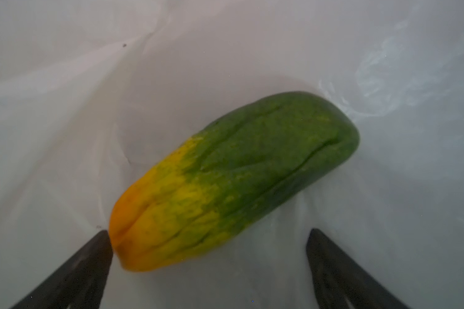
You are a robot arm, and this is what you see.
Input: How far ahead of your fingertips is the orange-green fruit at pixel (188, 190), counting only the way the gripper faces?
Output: about 0.3 in
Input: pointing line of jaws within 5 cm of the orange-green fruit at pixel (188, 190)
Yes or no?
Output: yes
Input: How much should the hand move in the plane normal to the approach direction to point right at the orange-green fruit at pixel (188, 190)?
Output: left: 0.3 in / up: 0.9 in
